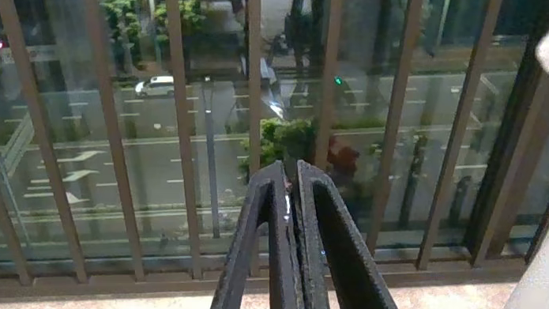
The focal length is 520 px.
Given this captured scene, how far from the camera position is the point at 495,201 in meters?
1.110

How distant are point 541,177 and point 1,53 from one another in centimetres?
108.4

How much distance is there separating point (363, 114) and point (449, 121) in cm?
17.2

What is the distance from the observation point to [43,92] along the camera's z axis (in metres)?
0.934

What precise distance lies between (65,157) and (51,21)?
10.92 inches

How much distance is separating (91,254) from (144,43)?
0.545 metres

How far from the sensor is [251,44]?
0.909 metres

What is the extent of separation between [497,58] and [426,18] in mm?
164

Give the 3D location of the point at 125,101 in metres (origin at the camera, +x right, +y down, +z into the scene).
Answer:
(-0.278, -0.098, 0.957)

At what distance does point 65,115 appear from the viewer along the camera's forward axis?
96.4 cm

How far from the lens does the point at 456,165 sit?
109.9 centimetres

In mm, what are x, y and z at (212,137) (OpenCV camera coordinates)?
(-123, -33, 1015)

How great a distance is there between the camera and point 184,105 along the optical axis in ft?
3.146

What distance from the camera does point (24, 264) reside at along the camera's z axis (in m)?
1.136

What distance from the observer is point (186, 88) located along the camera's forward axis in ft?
3.119

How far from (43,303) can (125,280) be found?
20.9 centimetres

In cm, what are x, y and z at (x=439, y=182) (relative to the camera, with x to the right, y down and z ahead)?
(34.7, 6.2, 111.4)

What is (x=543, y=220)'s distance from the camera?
1164mm

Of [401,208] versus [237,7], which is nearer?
[237,7]
